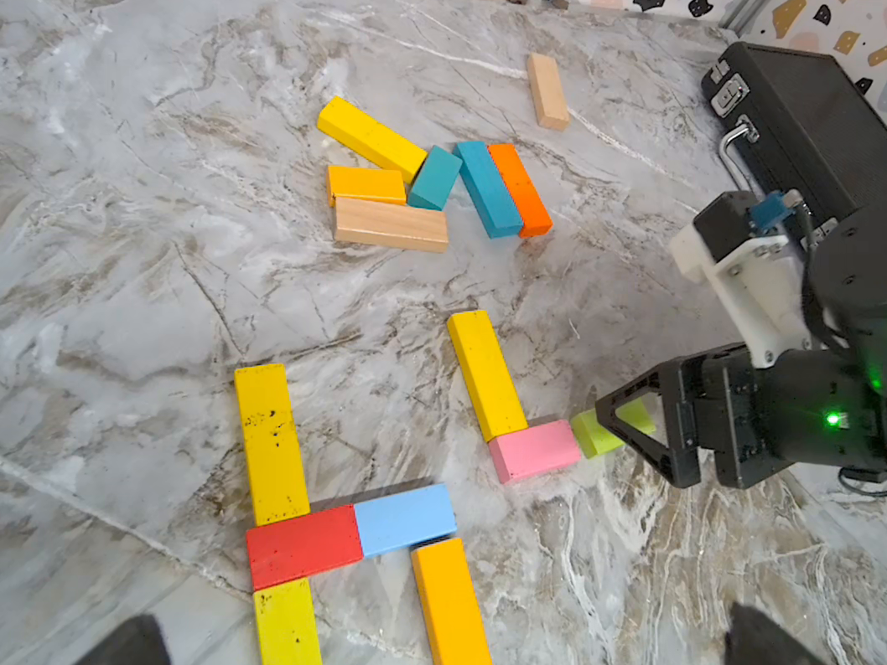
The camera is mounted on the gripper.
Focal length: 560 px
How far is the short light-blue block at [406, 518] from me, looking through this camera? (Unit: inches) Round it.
13in
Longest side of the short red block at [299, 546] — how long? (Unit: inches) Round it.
2in
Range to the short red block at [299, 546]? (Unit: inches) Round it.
12in
